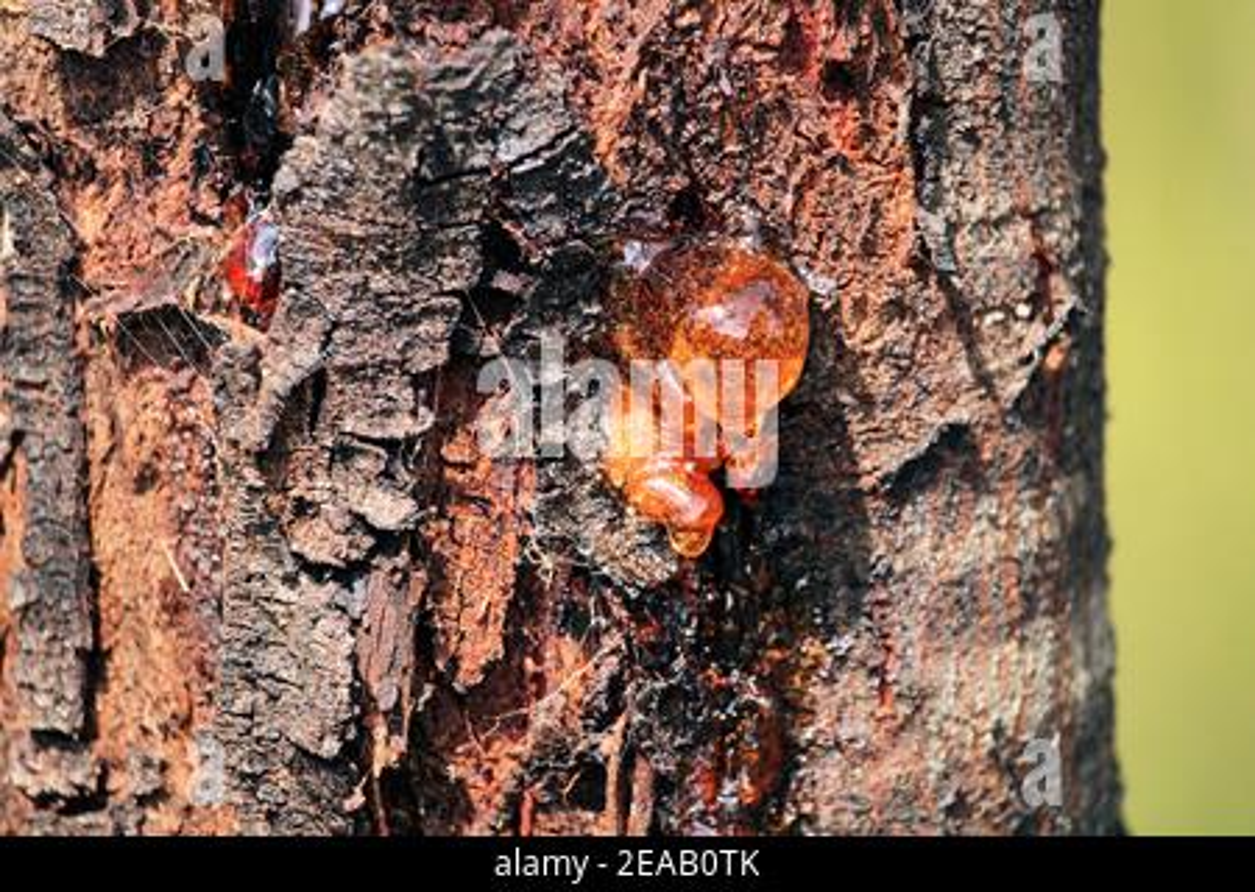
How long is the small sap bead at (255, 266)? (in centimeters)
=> Best guess, 1.2 centimeters.
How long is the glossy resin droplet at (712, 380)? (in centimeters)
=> Best guess, 4.2 centimeters.
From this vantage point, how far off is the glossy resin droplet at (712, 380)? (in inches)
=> Estimated at 12.8 inches.
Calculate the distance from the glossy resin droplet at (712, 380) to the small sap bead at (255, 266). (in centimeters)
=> roughly 6.4 centimeters
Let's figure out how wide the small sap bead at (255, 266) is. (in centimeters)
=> Close to 0.7 centimeters.
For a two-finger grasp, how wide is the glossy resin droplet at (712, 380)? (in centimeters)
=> It measures about 2.3 centimeters.
